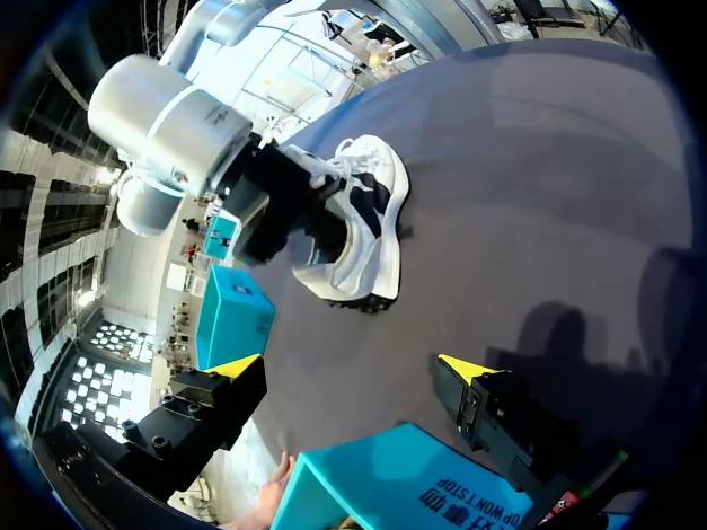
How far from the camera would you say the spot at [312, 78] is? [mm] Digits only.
2704
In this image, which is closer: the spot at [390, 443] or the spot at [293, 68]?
spot at [390, 443]
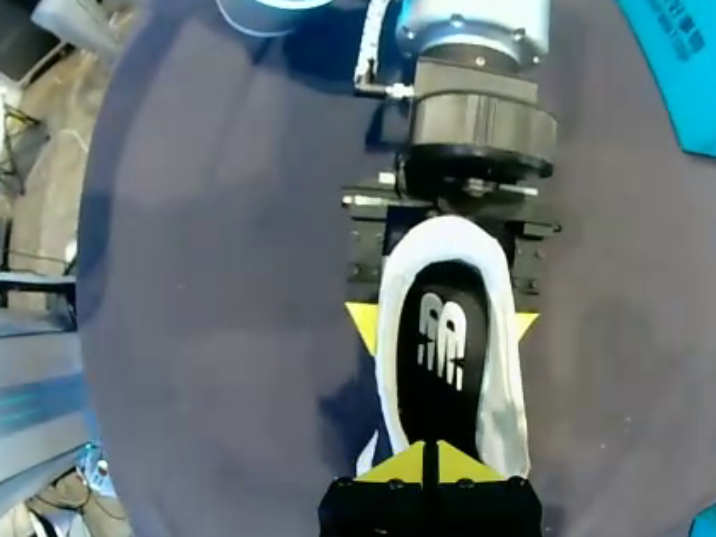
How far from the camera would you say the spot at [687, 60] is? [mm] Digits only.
189
